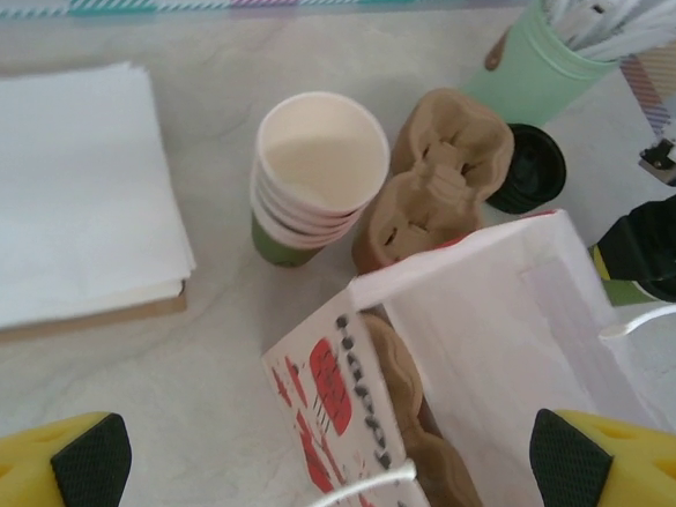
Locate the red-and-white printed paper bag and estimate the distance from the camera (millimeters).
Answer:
[335, 403], 225 millimeters

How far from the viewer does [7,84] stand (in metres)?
0.363

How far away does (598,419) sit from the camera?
82 millimetres

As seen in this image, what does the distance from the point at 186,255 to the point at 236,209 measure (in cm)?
10.4

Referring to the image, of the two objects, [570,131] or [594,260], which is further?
[570,131]

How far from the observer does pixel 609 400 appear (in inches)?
8.83

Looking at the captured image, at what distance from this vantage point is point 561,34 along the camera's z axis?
43.9 centimetres

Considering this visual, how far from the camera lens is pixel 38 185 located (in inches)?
13.54

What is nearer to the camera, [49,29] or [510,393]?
[510,393]

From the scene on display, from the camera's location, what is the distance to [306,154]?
354 mm

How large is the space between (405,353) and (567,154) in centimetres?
39.2

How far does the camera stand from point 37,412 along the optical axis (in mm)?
346

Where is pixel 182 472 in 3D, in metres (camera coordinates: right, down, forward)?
(-0.127, 0.179, 0.361)

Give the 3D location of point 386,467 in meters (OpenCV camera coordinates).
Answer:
(0.019, 0.083, 0.175)

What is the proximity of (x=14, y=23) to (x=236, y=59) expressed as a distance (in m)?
0.226

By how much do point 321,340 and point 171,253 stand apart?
0.184 m

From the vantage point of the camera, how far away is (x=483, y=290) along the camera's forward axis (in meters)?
0.282

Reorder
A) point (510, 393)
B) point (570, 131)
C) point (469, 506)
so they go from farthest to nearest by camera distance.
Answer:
point (570, 131) → point (469, 506) → point (510, 393)
